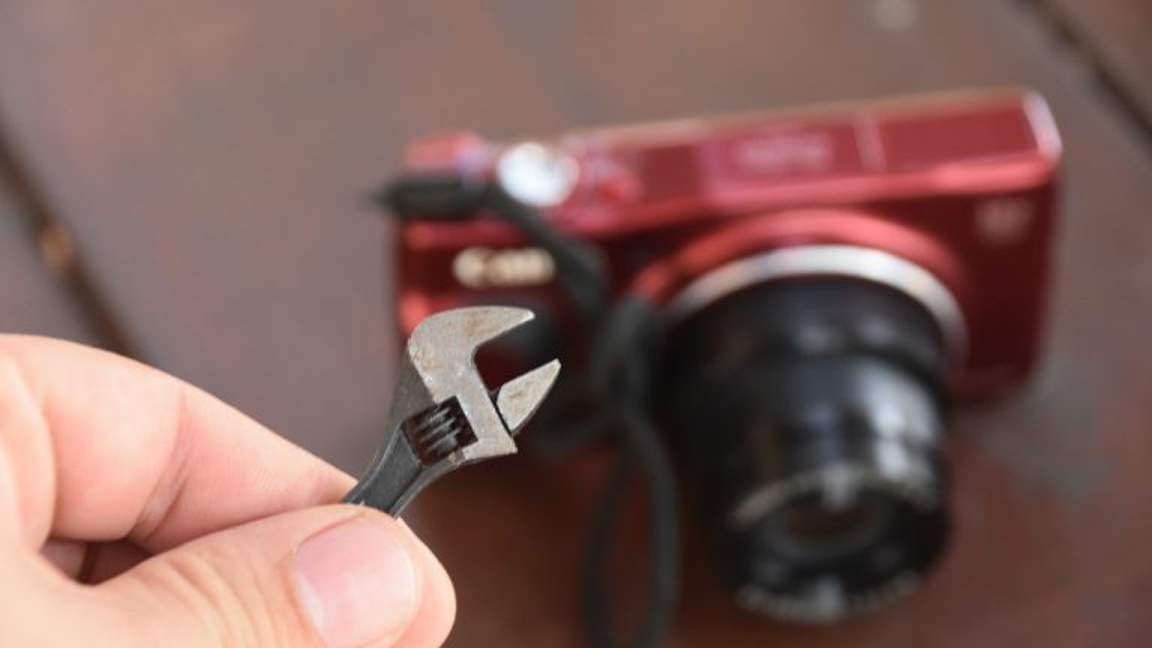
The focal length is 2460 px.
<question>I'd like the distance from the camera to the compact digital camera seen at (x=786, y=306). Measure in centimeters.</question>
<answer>Approximately 36.3 cm.</answer>
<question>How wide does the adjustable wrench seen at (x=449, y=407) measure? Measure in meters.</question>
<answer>About 0.016 m, judging by the image.</answer>
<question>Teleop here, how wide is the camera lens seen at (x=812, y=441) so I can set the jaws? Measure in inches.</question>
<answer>Looks like 2.0 in.</answer>
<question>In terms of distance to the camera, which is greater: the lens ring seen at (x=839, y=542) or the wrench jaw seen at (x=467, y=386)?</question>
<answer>The farther one is the lens ring.</answer>
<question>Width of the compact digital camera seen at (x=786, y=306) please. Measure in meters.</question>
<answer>It measures about 0.095 m.</answer>
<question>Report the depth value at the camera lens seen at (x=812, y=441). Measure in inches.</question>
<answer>The camera lens seen at (x=812, y=441) sits about 13.9 in away.</answer>
